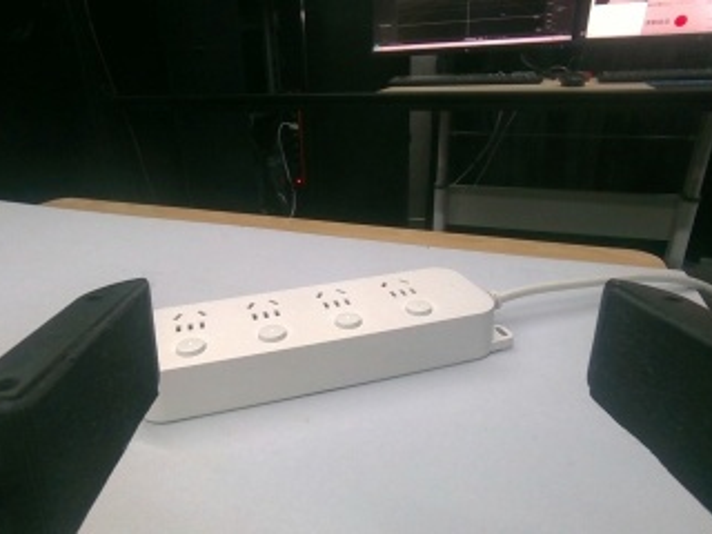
farther object (the spot at pixel column 294, row 23 | the white power strip near column 325, row 334) = The spot at pixel column 294, row 23
farther object (the spot at pixel column 265, row 490 | the spot at pixel column 61, row 41) = The spot at pixel column 61, row 41
farther object (the spot at pixel column 323, row 448 | the spot at pixel column 532, row 388) = The spot at pixel column 532, row 388
measured depth of the spot at pixel column 150, row 41 = 1429 mm
